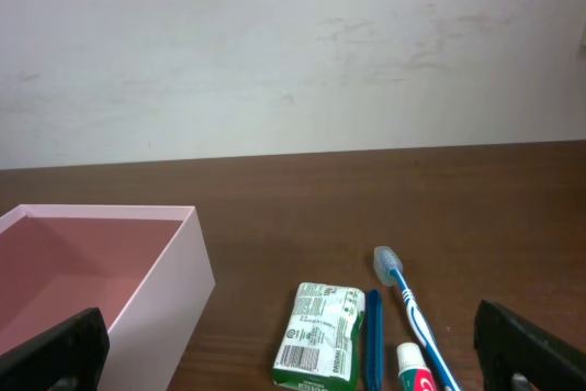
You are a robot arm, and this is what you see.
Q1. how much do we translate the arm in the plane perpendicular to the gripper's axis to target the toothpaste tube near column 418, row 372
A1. Just 9.1 centimetres right and 12.8 centimetres down.

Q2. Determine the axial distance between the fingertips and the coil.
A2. I can't find the coil in this picture.

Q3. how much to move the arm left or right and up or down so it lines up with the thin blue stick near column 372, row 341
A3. 7.2 centimetres right and 14.0 centimetres down should do it.

